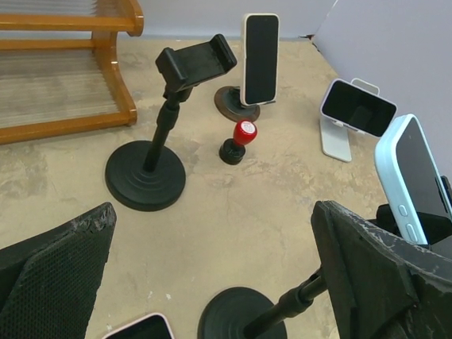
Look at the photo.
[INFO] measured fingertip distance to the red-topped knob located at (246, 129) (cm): 38
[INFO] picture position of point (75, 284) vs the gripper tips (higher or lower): lower
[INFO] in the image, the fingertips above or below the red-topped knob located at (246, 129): below
